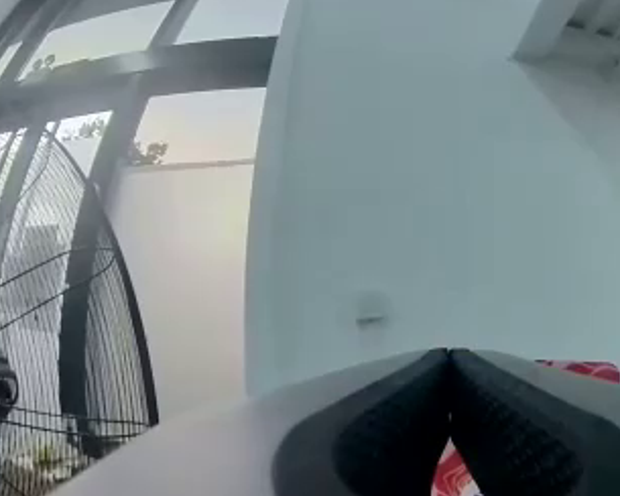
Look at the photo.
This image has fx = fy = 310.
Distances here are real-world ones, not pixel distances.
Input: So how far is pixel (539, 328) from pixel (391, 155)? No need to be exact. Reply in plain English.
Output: Just about 826 millimetres.
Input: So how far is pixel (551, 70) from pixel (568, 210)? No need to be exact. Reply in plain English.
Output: Just about 883 millimetres.
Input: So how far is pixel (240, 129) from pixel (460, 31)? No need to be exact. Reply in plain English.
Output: Just about 1292 millimetres.
